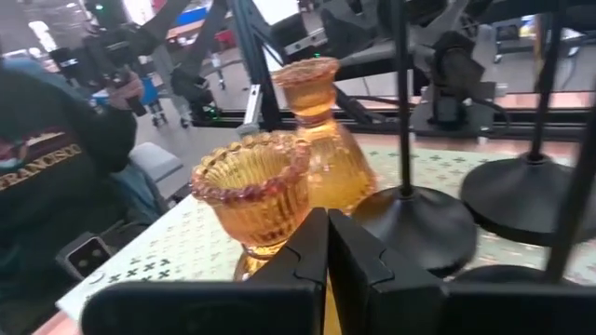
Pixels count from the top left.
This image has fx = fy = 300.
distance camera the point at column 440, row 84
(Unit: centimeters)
About 46.5cm from the camera.

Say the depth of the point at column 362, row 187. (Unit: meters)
About 0.199m.

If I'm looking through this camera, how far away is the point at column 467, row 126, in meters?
About 0.473m.

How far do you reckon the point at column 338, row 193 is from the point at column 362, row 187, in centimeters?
roughly 1.8cm

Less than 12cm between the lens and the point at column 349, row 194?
No.

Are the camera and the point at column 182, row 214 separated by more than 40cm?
No.

